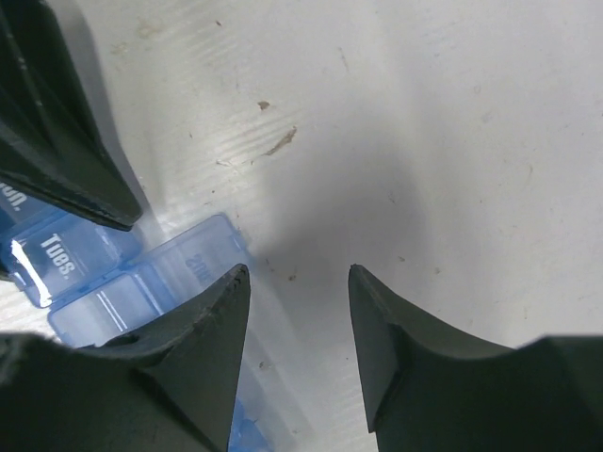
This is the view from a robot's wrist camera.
When pixel x=477, y=372 and pixel x=37, y=228 are compared by distance to the camera, the closer is pixel x=477, y=372.
When pixel x=292, y=397 and pixel x=101, y=147 are compared by distance to the camera, the closer is pixel x=101, y=147.
From where the picture was taken, pixel x=549, y=126 is about 0.150 meters away.
The picture puts pixel x=276, y=105 at a depth of 0.147 meters.
Along the camera's viewing axis, pixel x=238, y=124 is 0.148 meters out.
Pixel x=37, y=228 lies at a distance from pixel x=549, y=126 of about 0.203 meters.
